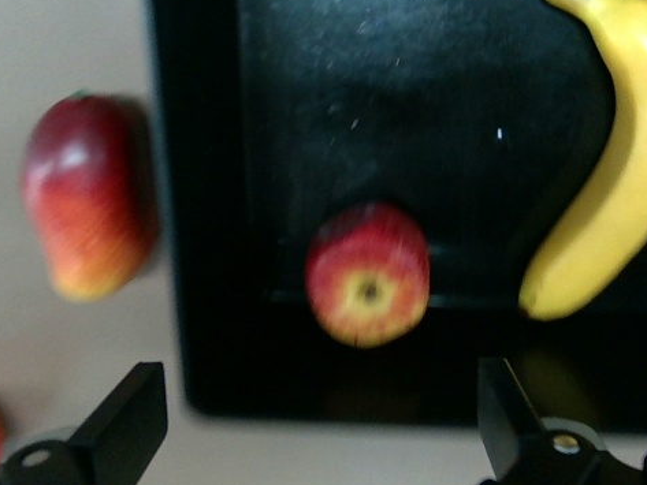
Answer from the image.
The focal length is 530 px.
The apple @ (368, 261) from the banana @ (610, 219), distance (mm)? 129 millimetres.
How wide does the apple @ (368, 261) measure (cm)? 6.3 centimetres.
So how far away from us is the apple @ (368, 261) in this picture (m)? 0.265 metres.
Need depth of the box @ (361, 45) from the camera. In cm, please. 29.1 centimetres.
